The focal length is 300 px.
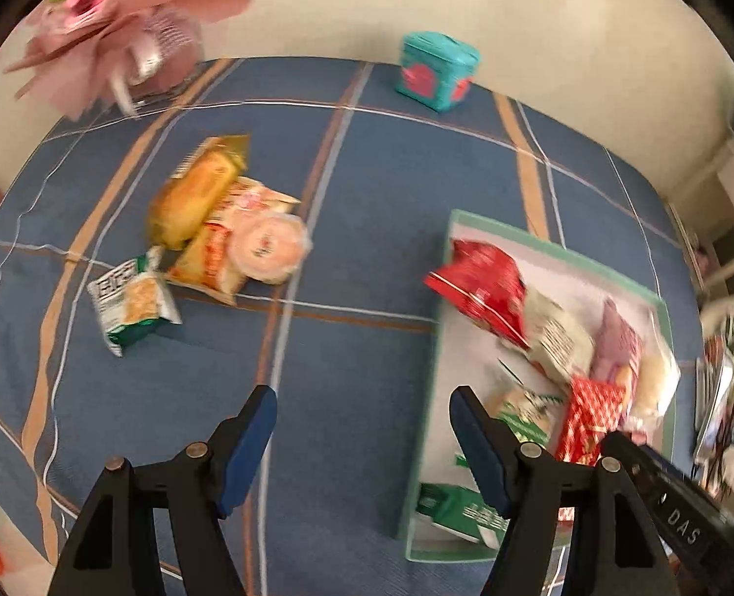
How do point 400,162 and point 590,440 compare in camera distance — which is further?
point 400,162

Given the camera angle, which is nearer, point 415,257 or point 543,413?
point 543,413

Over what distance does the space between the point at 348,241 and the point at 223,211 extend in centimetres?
9.2

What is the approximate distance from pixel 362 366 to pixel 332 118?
0.807 feet

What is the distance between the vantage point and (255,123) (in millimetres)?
259

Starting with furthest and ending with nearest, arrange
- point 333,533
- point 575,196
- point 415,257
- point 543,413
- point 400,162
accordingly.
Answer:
1. point 575,196
2. point 400,162
3. point 415,257
4. point 543,413
5. point 333,533

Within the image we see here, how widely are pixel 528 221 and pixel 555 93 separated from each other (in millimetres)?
304

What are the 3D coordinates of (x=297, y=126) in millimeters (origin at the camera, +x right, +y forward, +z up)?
(-68, 260, 173)

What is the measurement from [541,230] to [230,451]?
0.975 ft

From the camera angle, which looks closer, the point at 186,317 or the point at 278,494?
the point at 278,494

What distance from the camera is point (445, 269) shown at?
0.163 metres

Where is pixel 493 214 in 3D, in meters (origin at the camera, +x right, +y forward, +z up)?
(0.113, 0.247, 0.076)

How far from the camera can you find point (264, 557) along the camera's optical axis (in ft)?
0.416

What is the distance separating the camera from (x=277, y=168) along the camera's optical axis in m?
0.237

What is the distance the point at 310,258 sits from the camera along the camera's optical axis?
20.9cm

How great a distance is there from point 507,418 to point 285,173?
25.0cm

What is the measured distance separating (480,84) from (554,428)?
46.3 cm

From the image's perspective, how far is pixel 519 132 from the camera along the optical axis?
12.43 inches

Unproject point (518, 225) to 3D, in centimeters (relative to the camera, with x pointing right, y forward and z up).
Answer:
(14.0, 24.8, 6.8)

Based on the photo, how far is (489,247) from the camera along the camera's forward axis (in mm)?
170

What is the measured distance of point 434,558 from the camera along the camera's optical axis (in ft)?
0.390

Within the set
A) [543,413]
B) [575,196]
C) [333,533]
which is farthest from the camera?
[575,196]

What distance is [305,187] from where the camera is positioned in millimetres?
232
